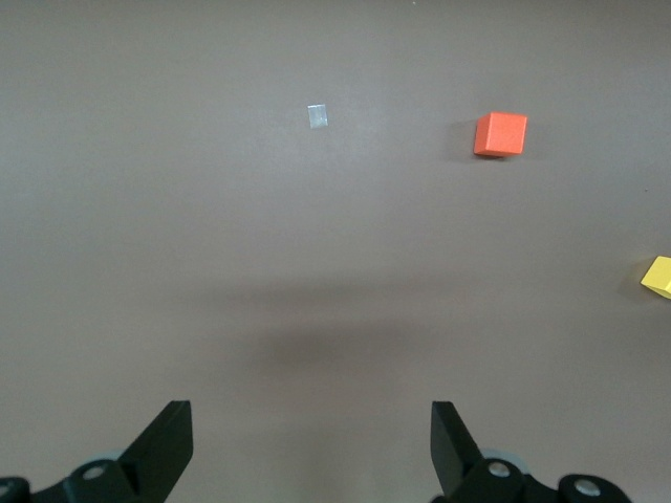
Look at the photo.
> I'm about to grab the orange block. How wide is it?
I'd say 6.3 centimetres.
